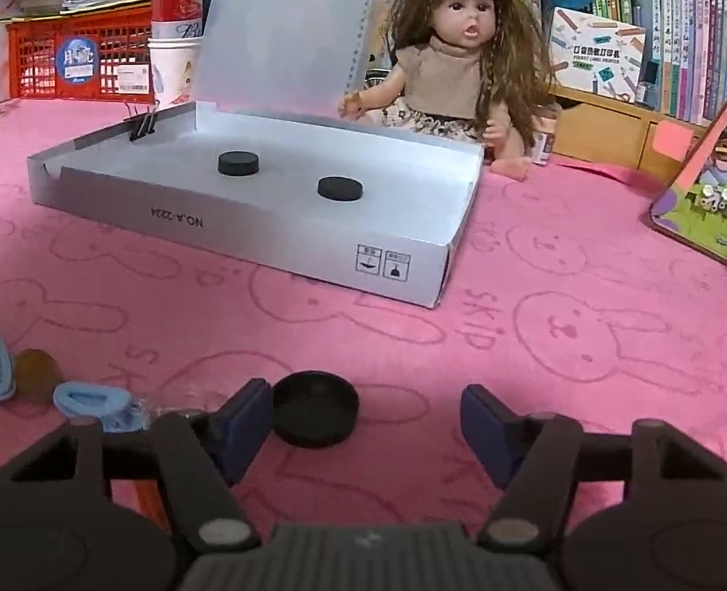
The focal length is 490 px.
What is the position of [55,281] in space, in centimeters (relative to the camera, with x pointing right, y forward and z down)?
(-16.5, 22.8, -0.6)

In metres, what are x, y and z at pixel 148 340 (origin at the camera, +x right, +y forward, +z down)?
(-0.093, 0.201, 0.020)

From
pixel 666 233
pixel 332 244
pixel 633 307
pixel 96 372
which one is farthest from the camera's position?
pixel 666 233

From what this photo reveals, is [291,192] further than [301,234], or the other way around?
[291,192]

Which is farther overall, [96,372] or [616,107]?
[616,107]

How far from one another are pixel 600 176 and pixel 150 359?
0.514 metres

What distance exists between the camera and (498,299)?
10.32 inches

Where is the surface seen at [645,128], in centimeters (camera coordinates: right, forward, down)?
(33.7, 49.6, -19.6)

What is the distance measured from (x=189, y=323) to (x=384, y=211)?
6.72 inches

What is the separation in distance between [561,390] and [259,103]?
47.7cm

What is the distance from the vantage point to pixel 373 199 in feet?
1.179

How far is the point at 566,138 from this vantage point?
531mm

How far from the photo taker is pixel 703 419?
0.187m

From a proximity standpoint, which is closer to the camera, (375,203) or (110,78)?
(375,203)

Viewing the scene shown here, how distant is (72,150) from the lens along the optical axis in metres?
0.327

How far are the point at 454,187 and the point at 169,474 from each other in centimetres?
36.0

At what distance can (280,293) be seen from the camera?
0.795 feet

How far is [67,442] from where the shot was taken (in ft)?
0.255

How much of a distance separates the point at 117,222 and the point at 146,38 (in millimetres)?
456

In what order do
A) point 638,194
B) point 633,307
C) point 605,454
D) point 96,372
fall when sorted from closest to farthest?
point 605,454 → point 96,372 → point 633,307 → point 638,194

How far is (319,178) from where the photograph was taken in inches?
15.04

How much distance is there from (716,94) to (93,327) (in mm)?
695

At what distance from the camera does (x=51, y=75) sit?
0.636 m
